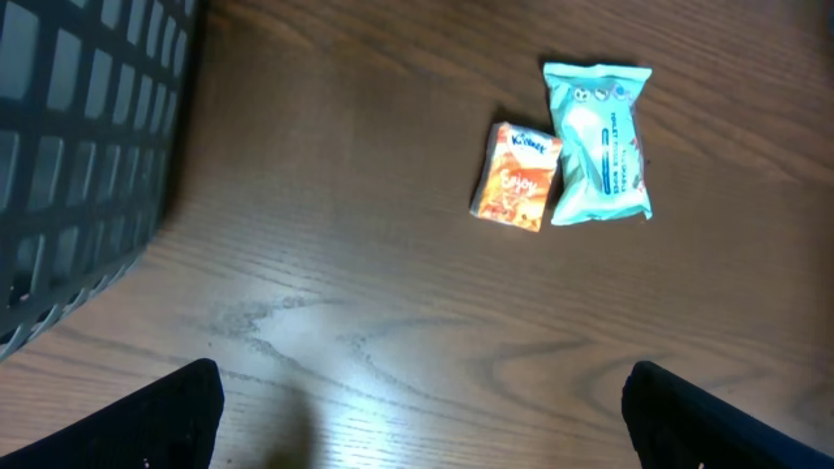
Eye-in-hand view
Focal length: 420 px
Seen from the wrist camera, the teal packet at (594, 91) is offset from the fingertips by 128 millimetres to the right.
In the eye-in-hand camera, the up/down gap between the gripper's aim and the teal packet is 31 millimetres up.
Depth-wise, along the approach, the teal packet lies in front of the fingers by 255 millimetres.
